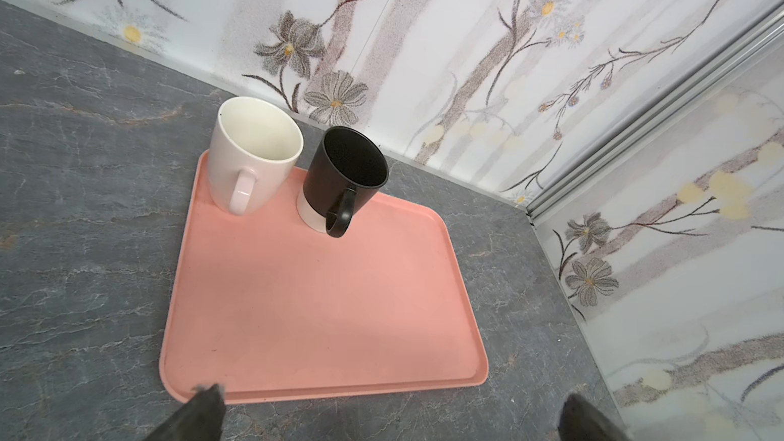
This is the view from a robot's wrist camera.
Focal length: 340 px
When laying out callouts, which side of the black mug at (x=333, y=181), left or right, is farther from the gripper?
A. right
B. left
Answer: B. left
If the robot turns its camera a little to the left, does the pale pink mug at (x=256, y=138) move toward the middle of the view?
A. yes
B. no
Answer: A. yes
